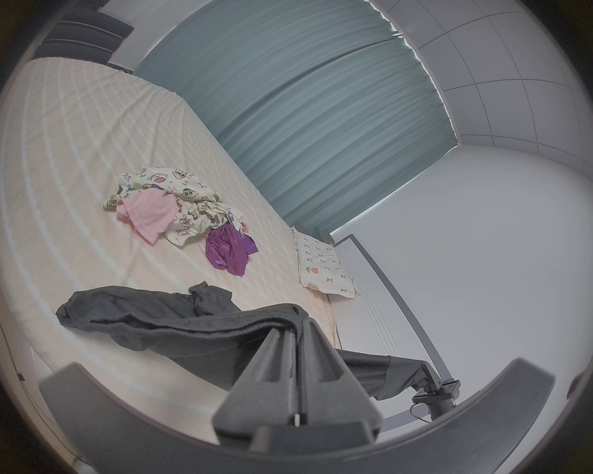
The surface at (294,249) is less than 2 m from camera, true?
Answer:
yes
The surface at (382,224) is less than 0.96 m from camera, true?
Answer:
no
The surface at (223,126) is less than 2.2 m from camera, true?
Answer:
yes
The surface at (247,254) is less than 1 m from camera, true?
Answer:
yes
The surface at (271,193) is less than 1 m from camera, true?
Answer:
no
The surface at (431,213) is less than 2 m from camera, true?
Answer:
yes
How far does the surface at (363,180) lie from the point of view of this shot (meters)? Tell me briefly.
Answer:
About 1.6 m.
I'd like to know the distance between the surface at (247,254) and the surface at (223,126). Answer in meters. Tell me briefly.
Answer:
About 1.5 m, straight-line.
